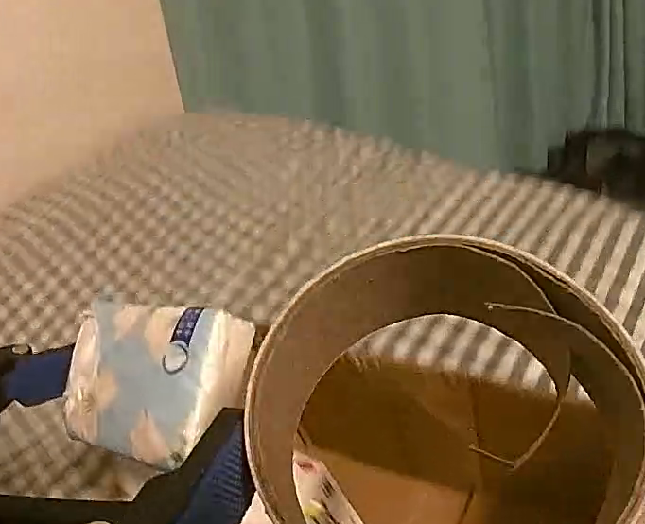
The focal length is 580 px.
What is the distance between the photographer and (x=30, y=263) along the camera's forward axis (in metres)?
0.529

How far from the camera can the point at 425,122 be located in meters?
1.302

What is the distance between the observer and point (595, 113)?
6.353ft

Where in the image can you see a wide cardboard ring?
(605, 387)

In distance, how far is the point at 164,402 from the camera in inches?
7.03

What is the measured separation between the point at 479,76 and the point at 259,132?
2.972 ft

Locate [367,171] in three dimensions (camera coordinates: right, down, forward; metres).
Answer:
(0.044, -0.090, 0.578)

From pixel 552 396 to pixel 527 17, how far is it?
1534mm

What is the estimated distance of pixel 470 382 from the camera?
233 mm

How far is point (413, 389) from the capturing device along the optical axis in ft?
0.830

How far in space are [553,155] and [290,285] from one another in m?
1.624

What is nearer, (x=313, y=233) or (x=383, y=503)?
(x=383, y=503)

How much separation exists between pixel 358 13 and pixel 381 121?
0.244m

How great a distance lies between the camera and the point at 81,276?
520 millimetres

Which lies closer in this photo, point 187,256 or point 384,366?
point 384,366

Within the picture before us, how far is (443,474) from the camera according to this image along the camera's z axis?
0.290 metres

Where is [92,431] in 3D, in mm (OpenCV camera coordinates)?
(-84, 58, 190)

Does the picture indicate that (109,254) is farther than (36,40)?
No
